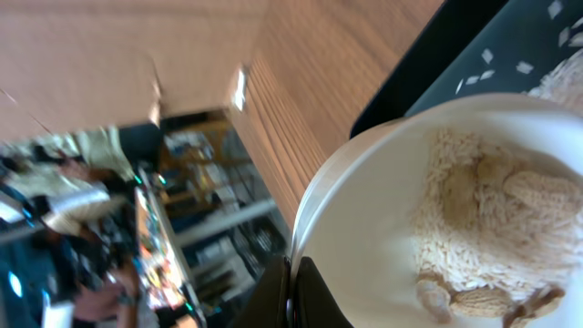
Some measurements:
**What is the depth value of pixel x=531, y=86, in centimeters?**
Roughly 15.4 centimeters

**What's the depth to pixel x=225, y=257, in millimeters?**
Roughly 2427 millimeters

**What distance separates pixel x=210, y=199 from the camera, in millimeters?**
Roughly 2502 millimeters

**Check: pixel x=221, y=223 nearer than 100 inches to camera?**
Yes

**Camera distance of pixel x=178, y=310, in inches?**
Roughly 43.8 inches

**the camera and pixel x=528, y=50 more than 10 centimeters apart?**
Yes

